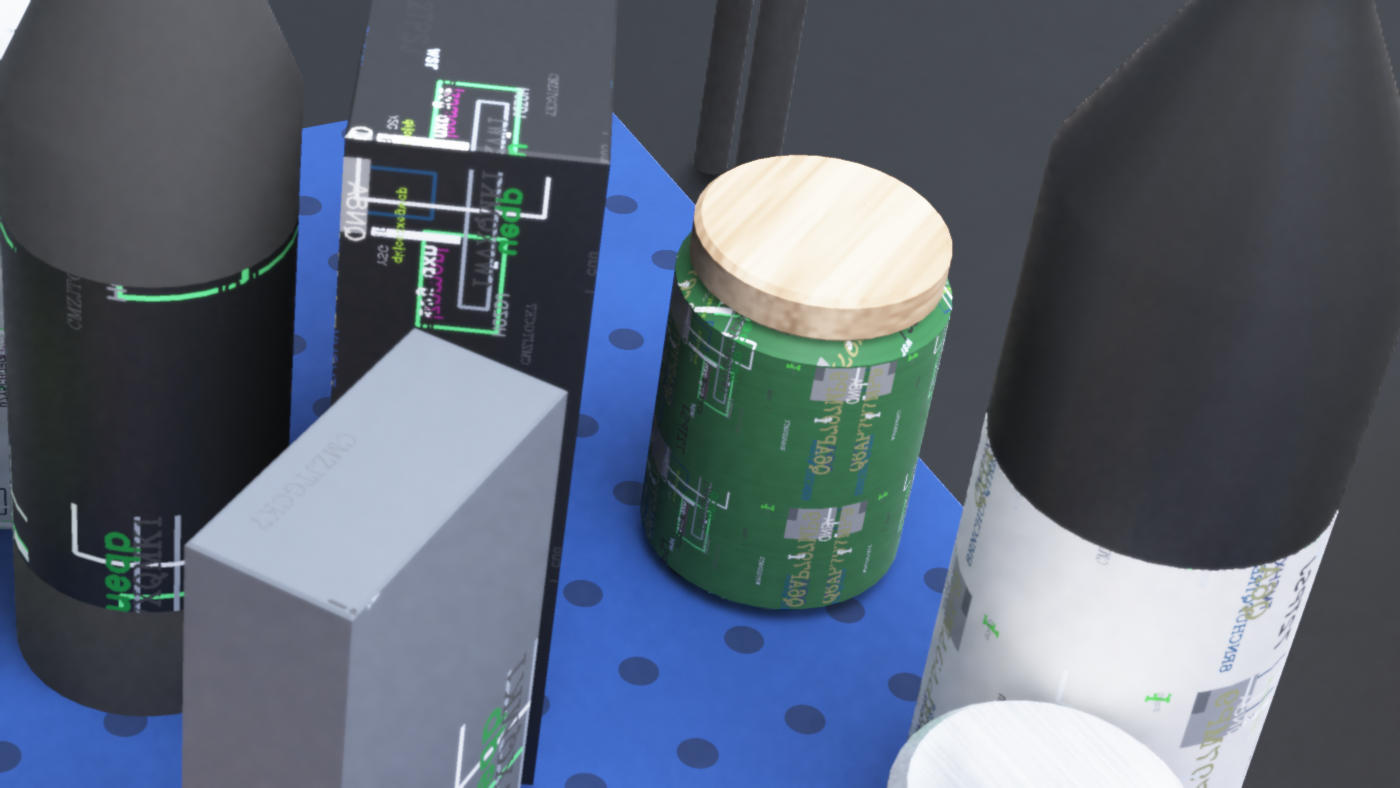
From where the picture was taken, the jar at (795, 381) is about 782 millimetres away.
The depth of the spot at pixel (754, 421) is 794 millimetres.
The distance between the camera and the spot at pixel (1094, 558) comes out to 646 millimetres.
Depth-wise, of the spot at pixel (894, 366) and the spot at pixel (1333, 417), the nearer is the spot at pixel (1333, 417).
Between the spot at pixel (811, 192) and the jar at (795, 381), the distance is 63 millimetres.
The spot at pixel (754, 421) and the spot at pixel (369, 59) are 182 millimetres apart.
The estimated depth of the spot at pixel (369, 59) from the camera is 666 millimetres.
